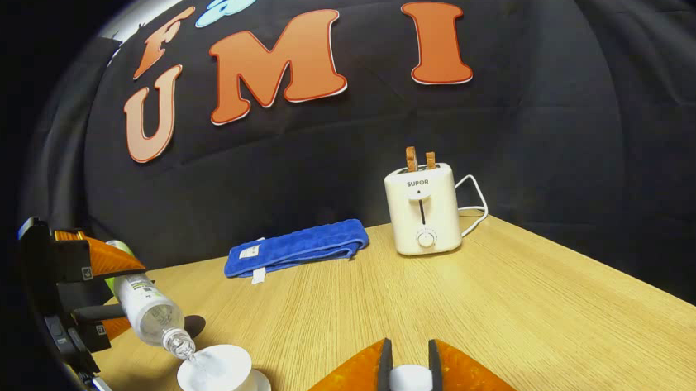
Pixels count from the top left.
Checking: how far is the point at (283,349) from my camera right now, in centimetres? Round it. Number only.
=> 26
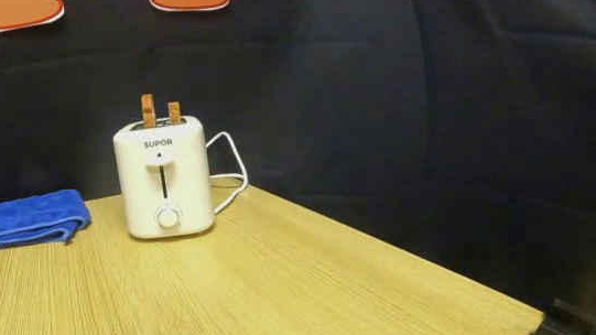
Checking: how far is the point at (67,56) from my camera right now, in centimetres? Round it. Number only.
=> 53
